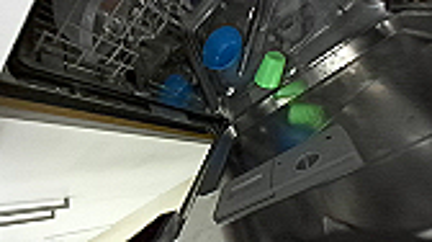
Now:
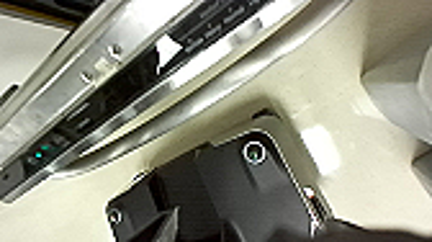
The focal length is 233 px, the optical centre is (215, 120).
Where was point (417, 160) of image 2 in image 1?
out of view
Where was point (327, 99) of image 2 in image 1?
out of view
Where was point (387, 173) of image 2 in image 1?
out of view
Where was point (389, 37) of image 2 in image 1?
out of view
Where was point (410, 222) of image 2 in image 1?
out of view
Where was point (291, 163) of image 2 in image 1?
out of view
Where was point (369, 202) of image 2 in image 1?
out of view
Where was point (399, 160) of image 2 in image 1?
out of view
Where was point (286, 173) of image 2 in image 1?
out of view
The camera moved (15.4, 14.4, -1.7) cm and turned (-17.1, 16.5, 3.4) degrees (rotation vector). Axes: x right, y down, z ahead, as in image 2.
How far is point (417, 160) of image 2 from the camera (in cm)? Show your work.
Match in image 1: out of view, so can't triangulate
Depth by eye ≈ 68.4 cm
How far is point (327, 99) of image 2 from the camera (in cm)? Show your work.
Match in image 1: out of view, so can't triangulate
Depth by eye ≈ 75.7 cm
